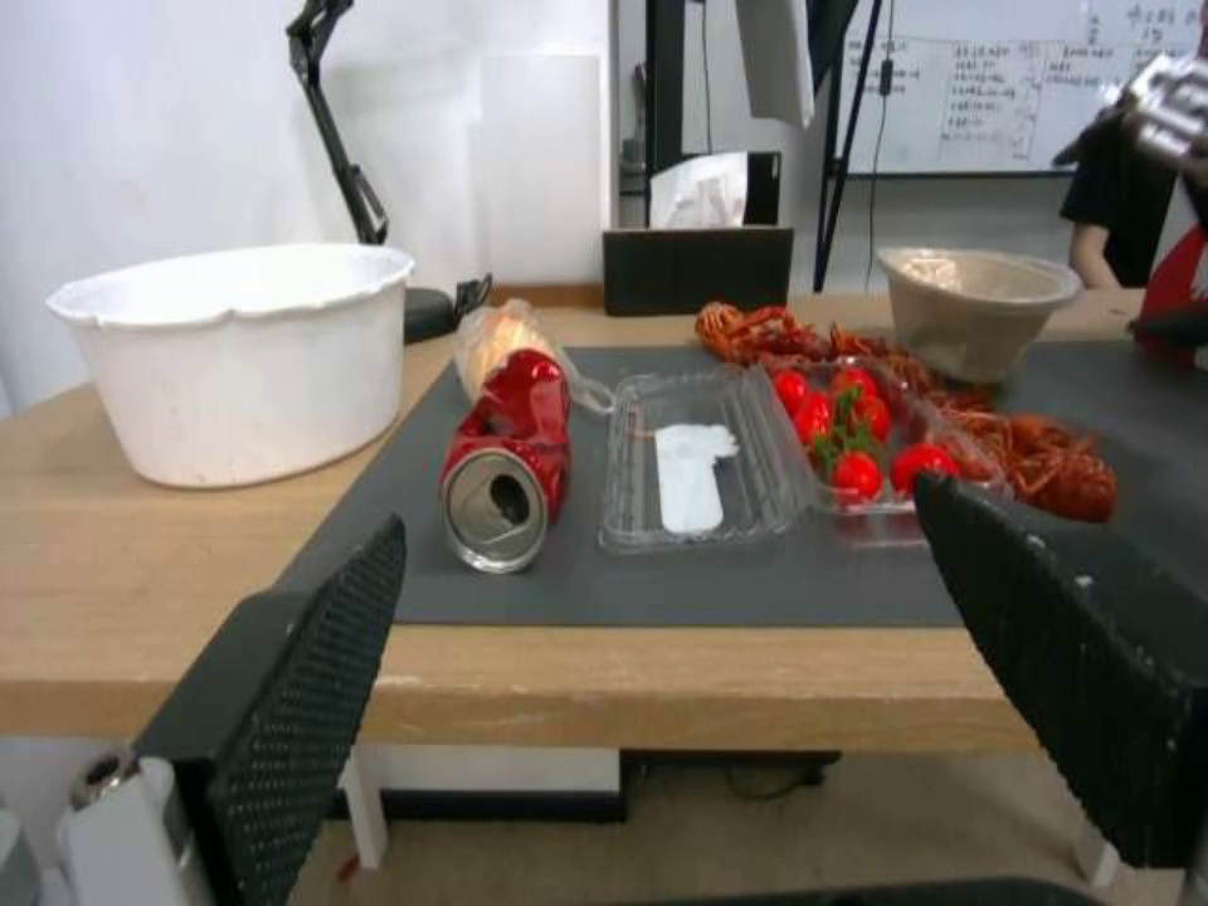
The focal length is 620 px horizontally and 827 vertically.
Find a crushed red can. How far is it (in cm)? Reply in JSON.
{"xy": [505, 476], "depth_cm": 30.7}
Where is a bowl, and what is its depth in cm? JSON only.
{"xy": [246, 366], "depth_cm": 37.6}
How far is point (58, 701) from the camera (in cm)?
26.8
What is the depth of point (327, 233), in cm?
89.0
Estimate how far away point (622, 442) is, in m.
0.431
